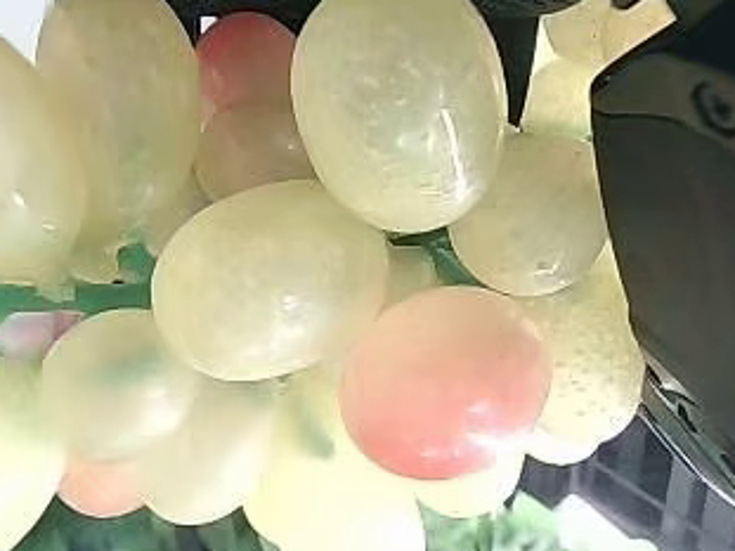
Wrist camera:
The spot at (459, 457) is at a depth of 3.3 inches.
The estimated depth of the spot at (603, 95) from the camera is 3.0 inches.
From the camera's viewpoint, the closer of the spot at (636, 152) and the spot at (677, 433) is the spot at (636, 152).
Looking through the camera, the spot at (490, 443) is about 3.3 inches away.
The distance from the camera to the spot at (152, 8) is 3.1 inches.
